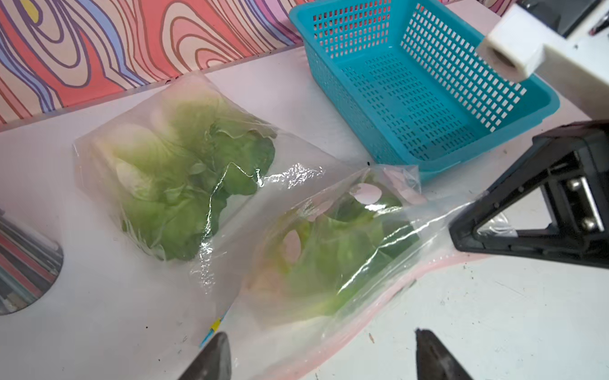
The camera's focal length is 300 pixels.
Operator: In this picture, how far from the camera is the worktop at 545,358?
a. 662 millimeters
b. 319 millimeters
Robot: b
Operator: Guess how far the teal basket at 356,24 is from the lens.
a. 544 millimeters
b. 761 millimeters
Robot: a
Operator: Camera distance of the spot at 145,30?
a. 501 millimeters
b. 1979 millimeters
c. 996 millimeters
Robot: a
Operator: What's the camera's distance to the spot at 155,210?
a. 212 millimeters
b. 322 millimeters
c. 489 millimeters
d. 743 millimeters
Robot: b
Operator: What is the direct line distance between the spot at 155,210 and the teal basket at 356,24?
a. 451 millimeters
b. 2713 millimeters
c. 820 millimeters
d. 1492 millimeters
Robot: a
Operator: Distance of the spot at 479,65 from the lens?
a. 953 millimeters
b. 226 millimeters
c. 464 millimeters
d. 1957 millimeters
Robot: c
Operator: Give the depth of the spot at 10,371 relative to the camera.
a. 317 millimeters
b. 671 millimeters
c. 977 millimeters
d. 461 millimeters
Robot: a
